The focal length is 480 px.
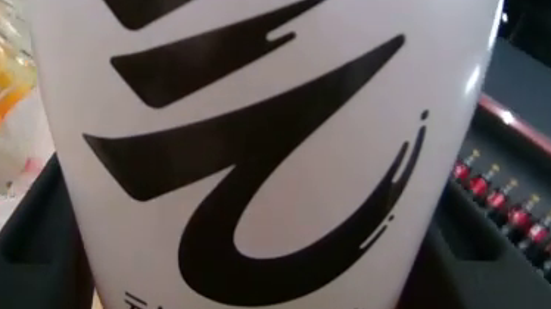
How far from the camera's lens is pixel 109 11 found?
0.054 metres

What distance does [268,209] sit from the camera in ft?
0.219

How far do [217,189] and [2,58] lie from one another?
29.5 cm

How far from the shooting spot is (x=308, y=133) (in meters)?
0.062

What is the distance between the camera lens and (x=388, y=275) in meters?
0.082

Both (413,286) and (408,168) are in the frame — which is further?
(413,286)

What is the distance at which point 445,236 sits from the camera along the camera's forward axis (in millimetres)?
94

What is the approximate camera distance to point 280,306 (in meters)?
0.076

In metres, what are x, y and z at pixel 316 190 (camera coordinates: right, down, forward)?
(0.005, 0.005, 0.066)

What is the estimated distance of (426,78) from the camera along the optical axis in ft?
0.205

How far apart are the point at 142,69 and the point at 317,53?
0.069 feet

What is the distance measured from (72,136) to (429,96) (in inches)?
1.90

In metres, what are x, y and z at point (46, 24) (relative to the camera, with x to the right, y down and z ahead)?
(-0.030, -0.017, 0.060)

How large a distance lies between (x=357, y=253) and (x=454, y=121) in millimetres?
23

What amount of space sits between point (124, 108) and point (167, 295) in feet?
0.106

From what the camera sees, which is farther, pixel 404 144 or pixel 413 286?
pixel 413 286

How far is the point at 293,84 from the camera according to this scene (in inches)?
2.29

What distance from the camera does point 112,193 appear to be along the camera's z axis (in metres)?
0.068

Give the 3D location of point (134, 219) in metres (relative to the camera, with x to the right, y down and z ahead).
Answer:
(-0.021, 0.010, 0.069)

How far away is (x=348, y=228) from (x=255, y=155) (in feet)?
0.061
